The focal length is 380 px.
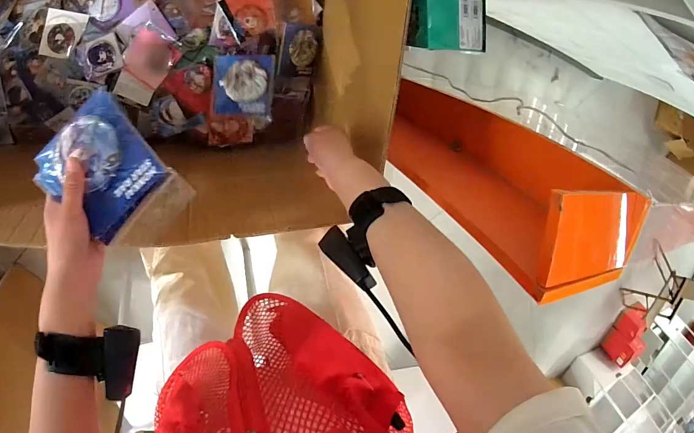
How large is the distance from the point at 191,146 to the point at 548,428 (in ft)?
2.337

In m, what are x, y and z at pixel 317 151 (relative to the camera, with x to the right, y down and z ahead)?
(-0.033, -0.075, 0.436)

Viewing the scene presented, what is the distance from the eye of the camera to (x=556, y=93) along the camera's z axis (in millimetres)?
1255

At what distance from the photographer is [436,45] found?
0.497 meters

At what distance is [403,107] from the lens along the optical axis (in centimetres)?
80.5

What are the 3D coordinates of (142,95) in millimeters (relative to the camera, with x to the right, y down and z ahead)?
(-353, -221, 577)

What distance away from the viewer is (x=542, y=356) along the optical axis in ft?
7.554

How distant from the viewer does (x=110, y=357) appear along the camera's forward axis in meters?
0.263

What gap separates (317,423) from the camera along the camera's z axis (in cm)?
25.4

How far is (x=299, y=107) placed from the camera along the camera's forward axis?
0.720m

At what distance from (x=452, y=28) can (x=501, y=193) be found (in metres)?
0.345

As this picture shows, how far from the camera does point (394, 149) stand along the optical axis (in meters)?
0.777

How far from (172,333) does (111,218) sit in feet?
1.032

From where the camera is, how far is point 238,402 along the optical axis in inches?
11.94

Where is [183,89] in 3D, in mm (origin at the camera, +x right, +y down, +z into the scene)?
(-275, -226, 590)

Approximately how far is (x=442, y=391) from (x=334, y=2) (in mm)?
639
